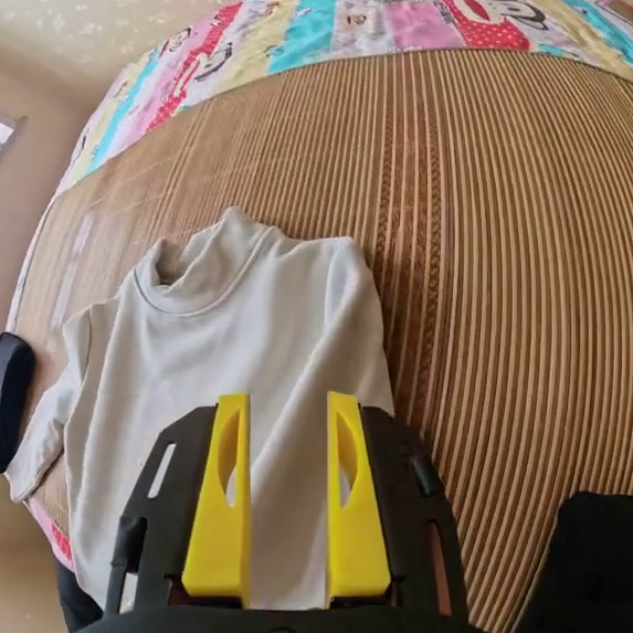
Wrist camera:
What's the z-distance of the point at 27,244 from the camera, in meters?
1.256 meters
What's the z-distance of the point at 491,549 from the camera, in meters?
0.197 meters
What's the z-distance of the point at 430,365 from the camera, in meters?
0.280 meters
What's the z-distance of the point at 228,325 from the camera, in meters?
0.359 meters
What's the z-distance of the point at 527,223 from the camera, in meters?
0.290 meters
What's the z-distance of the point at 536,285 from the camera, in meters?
0.268 meters
